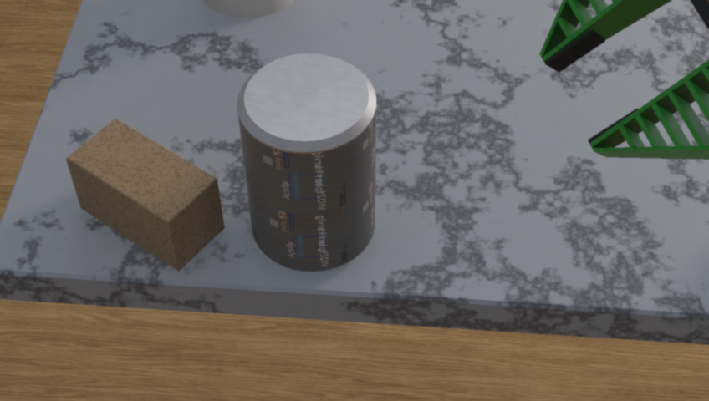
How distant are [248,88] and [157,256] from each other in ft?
0.417

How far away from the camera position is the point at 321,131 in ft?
1.890

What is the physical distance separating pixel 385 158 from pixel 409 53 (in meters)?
0.099

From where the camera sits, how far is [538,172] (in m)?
0.704

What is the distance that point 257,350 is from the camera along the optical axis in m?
1.694

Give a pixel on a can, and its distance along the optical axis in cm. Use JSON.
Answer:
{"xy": [309, 159], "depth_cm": 57.7}

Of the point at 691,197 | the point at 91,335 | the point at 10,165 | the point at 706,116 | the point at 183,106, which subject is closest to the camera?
the point at 706,116

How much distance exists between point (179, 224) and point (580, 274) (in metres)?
0.233

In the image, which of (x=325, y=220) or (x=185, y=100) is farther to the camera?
(x=185, y=100)

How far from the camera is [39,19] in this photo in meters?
2.190

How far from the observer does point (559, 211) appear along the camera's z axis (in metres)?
0.683

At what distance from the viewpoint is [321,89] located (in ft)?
1.955

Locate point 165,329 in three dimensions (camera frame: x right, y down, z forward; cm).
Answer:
(-29.0, 19.8, 172.0)

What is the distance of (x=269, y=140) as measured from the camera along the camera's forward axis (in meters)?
0.576

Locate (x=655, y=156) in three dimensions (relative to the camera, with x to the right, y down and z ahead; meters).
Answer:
(0.095, -0.014, 0.357)

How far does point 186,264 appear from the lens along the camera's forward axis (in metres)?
0.658

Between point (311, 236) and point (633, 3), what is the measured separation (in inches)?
11.86

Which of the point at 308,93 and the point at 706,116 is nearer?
the point at 706,116
